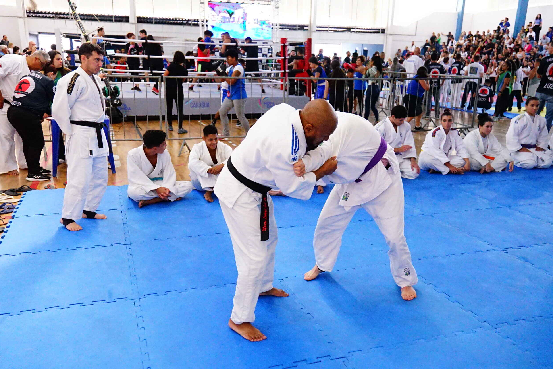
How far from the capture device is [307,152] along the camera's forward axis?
218 centimetres

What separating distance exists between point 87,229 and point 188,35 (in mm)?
18362

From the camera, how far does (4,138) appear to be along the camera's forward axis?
5201 mm

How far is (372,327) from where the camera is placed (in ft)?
8.42

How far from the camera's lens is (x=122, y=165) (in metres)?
5.90

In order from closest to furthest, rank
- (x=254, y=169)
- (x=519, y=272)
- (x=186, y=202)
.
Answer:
(x=254, y=169), (x=519, y=272), (x=186, y=202)

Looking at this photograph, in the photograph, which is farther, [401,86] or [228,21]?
[228,21]

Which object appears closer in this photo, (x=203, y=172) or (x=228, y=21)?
(x=203, y=172)

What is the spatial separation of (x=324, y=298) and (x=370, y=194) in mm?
780

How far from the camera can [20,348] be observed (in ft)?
7.49

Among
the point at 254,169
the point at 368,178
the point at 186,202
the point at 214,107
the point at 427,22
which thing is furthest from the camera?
the point at 427,22

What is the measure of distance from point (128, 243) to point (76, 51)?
4.05 meters

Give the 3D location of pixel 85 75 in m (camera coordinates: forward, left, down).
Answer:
(3.54, 1.59, -0.91)

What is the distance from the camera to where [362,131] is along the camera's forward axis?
251cm

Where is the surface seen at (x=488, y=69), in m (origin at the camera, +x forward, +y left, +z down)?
(13.84, -6.94, -3.78)

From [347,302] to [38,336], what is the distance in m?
1.87

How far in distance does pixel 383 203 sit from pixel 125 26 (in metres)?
19.5

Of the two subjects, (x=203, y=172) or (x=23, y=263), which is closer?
(x=23, y=263)

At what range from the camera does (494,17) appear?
21.3 metres

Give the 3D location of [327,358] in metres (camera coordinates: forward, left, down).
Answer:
(2.29, -0.28, 0.94)

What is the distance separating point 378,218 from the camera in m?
2.83

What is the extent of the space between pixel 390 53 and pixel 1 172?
75.2 ft

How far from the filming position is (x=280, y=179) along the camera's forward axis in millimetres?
2041
